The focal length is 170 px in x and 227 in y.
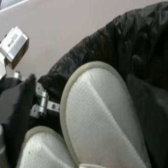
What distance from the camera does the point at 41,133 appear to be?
20.6 cm

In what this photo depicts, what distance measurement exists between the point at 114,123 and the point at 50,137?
0.082m

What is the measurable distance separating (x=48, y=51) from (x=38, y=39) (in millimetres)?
68

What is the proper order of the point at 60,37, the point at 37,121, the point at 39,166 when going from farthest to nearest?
the point at 60,37
the point at 37,121
the point at 39,166

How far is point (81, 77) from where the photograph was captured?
21.4 cm

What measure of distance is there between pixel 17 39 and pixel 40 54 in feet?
1.784

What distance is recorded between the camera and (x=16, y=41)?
0.797 ft

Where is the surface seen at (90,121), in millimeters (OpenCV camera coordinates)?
(8, 35, 208)

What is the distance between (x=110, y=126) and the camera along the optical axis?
0.198m

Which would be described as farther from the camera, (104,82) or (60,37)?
(60,37)

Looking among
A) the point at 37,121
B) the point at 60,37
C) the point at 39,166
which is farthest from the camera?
the point at 60,37

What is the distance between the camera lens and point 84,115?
211 millimetres

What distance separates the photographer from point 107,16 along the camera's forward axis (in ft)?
2.941

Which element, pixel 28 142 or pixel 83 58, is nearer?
pixel 28 142

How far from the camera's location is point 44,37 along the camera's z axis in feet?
2.495

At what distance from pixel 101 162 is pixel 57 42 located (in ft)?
2.138

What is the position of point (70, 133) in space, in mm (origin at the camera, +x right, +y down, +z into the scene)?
(-19, 50, 218)

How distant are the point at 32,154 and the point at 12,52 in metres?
0.118

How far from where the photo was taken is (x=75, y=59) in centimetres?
25.2

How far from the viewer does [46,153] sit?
0.191m

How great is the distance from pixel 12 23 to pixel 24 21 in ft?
0.175

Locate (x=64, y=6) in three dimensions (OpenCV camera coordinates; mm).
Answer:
(-93, -274, 767)

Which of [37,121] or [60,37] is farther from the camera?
[60,37]
